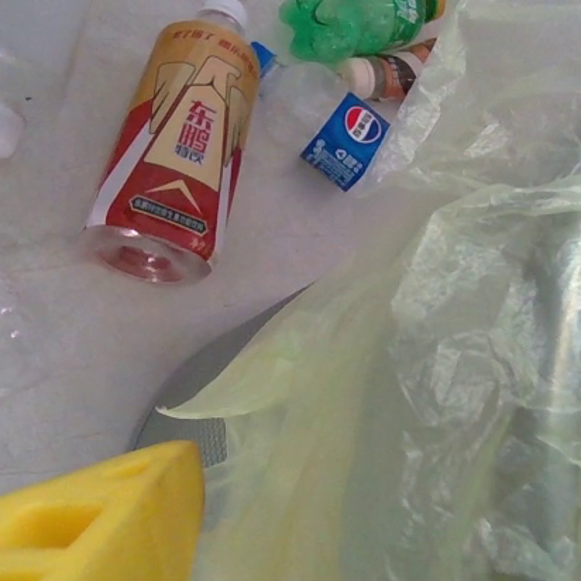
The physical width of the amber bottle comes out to 6.2 cm.
